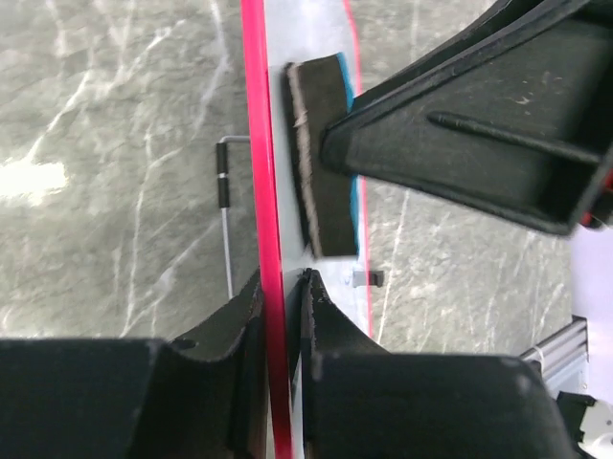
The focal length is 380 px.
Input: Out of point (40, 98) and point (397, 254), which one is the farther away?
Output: point (397, 254)
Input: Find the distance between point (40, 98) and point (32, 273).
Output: 12.6 centimeters
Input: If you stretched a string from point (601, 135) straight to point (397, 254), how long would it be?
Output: 35.6 centimeters
